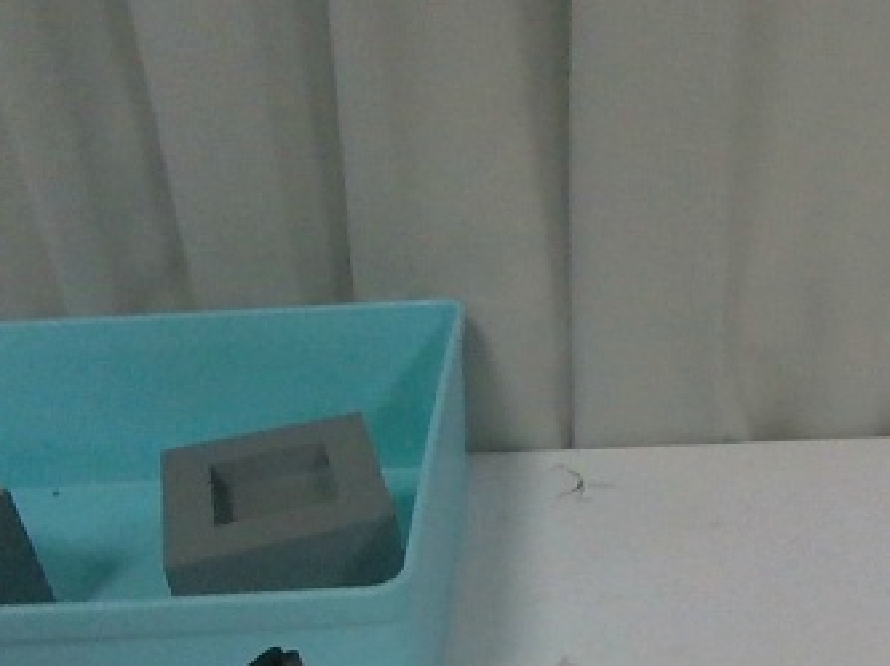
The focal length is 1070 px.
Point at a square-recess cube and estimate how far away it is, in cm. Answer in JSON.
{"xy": [279, 506], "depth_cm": 45.1}
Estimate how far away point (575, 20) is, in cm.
47.6
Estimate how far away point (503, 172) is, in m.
0.526
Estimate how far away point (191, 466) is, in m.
0.457
